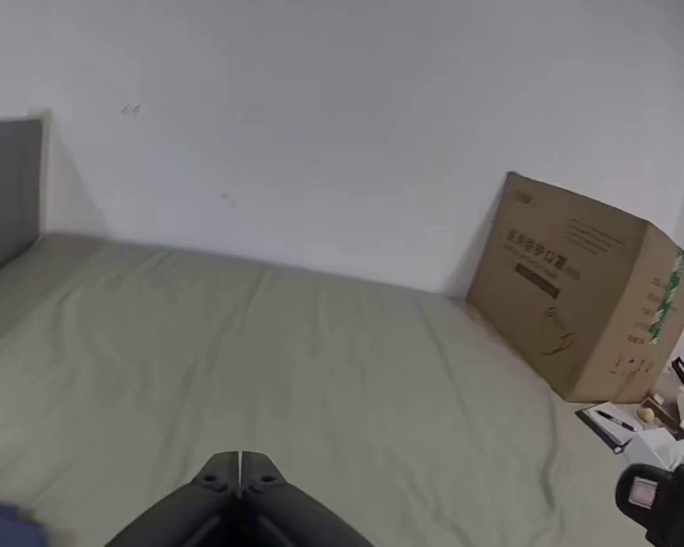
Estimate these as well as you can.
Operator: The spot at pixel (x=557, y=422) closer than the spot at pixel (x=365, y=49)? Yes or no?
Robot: Yes.
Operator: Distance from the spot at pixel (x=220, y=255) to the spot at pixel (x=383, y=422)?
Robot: About 73.1 cm apart.
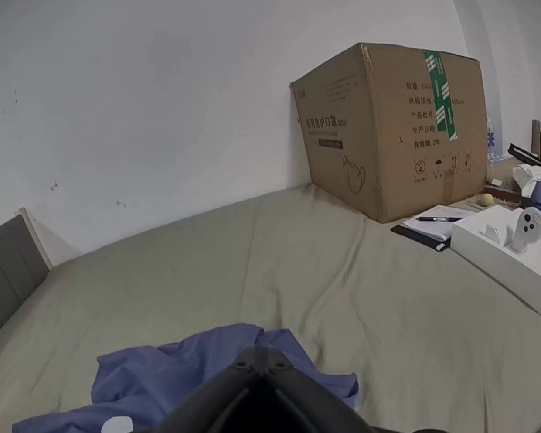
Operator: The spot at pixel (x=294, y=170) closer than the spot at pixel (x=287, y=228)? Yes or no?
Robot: No.
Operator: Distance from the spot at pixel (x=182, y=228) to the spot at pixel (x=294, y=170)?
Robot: About 59.0 cm apart.
